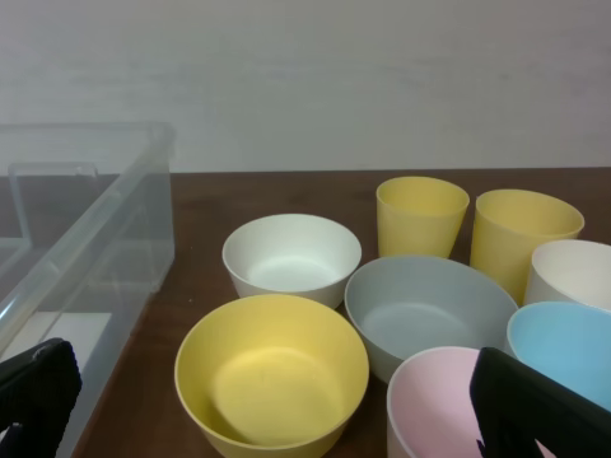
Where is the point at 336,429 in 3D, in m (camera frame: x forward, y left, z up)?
(0.214, -0.016, -0.103)

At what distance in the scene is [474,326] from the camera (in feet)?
1.091

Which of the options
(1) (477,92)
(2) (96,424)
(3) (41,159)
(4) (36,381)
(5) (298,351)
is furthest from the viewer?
(1) (477,92)

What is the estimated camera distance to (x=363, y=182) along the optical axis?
23.13 inches

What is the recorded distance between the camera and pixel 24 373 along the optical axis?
0.073 m

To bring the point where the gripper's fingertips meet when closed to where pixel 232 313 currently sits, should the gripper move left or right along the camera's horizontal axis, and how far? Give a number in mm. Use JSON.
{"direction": "left", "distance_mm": 44}

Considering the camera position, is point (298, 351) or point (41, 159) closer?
point (298, 351)

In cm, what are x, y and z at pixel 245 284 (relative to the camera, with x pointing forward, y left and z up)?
(31.8, 4.7, -4.3)

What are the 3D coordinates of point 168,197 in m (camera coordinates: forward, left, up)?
(0.391, 0.133, 0.030)

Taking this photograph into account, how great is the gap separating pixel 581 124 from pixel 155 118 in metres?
0.597

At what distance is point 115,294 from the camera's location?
0.929 ft

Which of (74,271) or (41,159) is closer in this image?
(74,271)

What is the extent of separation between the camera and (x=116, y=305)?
0.291 m

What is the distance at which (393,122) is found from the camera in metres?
0.595

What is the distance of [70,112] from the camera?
558mm

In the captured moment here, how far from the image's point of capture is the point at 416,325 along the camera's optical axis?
34.2 cm

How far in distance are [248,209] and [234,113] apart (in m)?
0.150

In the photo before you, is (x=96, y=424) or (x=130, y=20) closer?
(x=96, y=424)

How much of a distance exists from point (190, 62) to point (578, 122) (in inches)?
21.33

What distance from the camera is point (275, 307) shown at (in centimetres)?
30.3

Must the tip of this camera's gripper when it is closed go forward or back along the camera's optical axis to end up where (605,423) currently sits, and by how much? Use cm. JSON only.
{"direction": "back", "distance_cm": 2.8}

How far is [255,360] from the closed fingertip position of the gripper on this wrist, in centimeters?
21.9

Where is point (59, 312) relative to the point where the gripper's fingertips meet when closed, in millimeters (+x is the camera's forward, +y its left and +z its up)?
(110, 120, -9)

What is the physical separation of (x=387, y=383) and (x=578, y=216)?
19.2 centimetres

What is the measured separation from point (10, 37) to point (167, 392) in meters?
0.518

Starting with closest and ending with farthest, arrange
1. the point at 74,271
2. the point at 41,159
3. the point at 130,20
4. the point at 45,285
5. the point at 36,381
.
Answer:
the point at 36,381 → the point at 45,285 → the point at 74,271 → the point at 41,159 → the point at 130,20

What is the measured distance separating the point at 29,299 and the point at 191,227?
1.023 ft
